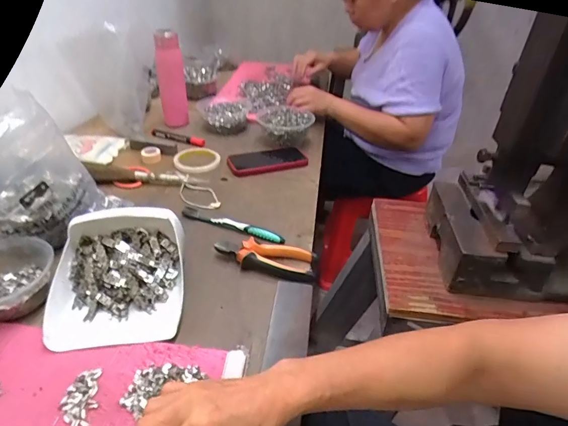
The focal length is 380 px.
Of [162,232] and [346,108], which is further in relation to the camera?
[346,108]

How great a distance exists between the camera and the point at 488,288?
0.56 m

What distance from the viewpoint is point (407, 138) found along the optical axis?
1069 millimetres

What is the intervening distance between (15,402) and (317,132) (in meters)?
0.81

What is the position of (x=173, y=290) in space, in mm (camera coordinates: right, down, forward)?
(-145, 102, 499)

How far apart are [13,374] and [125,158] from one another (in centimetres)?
52.4

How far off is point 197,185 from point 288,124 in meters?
0.27

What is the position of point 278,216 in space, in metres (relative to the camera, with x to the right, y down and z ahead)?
(-0.009, 0.006, 0.675)

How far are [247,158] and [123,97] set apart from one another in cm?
31.9

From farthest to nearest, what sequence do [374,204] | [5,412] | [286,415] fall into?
[374,204] → [5,412] → [286,415]

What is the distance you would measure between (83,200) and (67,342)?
23.4 cm

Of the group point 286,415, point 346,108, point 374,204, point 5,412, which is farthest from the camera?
point 346,108

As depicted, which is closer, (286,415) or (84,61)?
(286,415)

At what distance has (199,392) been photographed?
31.9cm

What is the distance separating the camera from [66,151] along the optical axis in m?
0.57

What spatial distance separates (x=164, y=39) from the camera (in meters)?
0.84

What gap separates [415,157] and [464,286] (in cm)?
64.8

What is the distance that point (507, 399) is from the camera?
13.89 inches

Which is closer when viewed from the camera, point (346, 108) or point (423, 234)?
point (423, 234)

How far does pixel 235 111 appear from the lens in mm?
947

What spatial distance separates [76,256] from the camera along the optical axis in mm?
510

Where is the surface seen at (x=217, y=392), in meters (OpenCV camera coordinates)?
(-0.056, 0.152, 0.320)

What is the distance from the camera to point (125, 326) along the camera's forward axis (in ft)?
1.49
